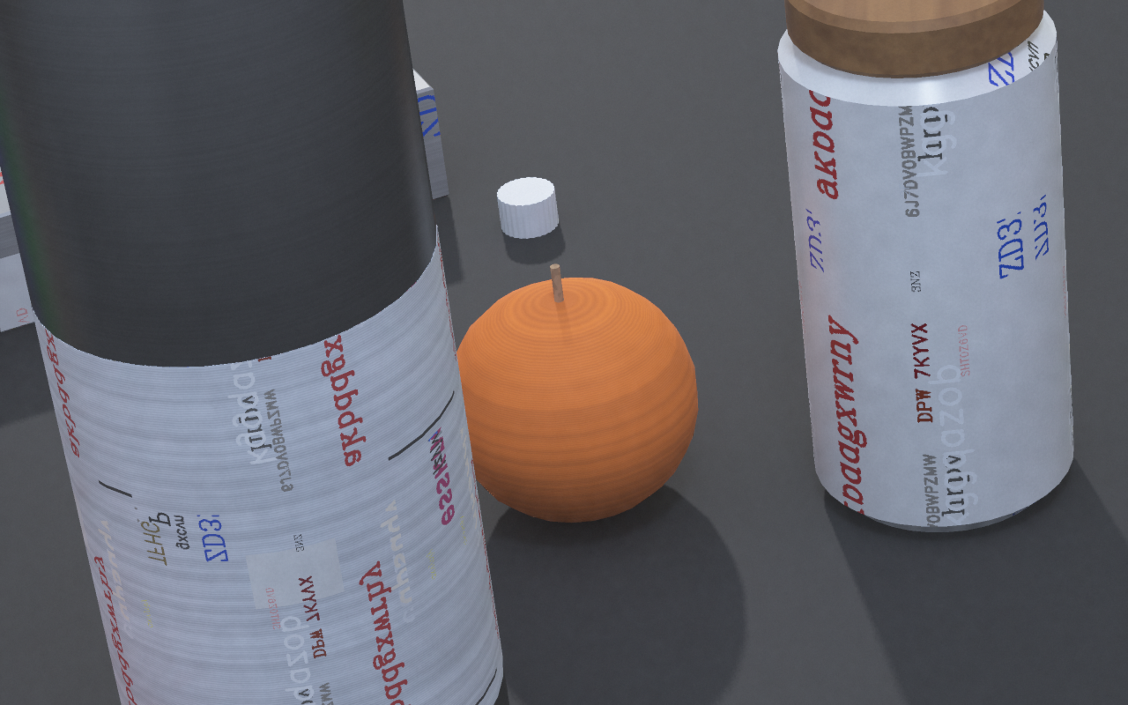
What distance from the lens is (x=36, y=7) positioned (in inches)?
25.87

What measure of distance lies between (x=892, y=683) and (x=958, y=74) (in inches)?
5.86

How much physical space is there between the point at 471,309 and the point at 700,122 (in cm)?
12.7

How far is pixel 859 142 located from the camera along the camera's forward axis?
82.1cm

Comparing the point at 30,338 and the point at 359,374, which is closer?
the point at 359,374

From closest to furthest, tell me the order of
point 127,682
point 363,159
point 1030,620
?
point 363,159, point 127,682, point 1030,620

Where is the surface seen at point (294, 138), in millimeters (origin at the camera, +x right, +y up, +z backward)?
(-53, 42, -671)

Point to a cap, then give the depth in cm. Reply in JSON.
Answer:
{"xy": [528, 207], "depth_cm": 103.4}

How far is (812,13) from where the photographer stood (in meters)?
0.816

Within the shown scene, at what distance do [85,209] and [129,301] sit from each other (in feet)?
0.071

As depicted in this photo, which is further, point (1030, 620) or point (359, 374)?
point (1030, 620)

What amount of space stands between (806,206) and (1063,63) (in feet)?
0.908

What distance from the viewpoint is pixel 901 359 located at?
849 millimetres

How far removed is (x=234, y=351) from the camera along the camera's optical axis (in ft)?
2.261

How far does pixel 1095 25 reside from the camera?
111.9 cm

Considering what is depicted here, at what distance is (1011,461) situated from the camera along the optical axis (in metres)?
0.867

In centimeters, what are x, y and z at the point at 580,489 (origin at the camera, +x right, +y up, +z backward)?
(0.4, -3.5, -87.6)

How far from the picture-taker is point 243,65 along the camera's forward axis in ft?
2.162
